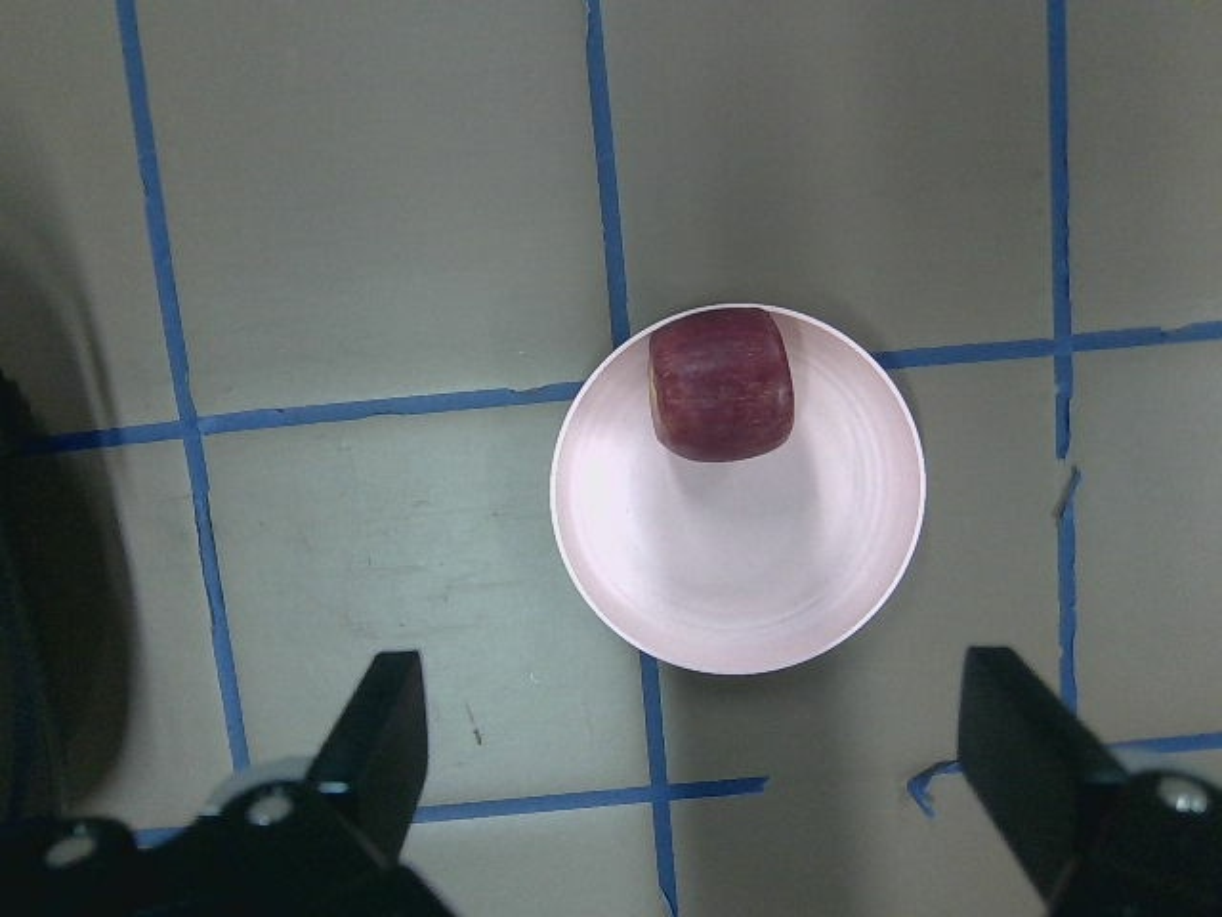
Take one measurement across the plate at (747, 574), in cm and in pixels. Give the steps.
Actual size ≈ 19.8 cm
Edge pixels: (550, 489), (925, 489)
Size in the image = 925 − 550 = 375 px
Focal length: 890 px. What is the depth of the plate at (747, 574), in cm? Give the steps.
Distance from the camera = focal length × actual size ÷ size in the image = 890 × 19.8 ÷ 375 = 47.0 cm
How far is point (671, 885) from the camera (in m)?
0.529
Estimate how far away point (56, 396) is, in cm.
48.5
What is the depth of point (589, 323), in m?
0.484
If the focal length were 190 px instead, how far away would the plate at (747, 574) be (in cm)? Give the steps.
Distance from the camera = focal length × actual size ÷ size in the image = 190 × 19.8 ÷ 375 = 10.0 cm
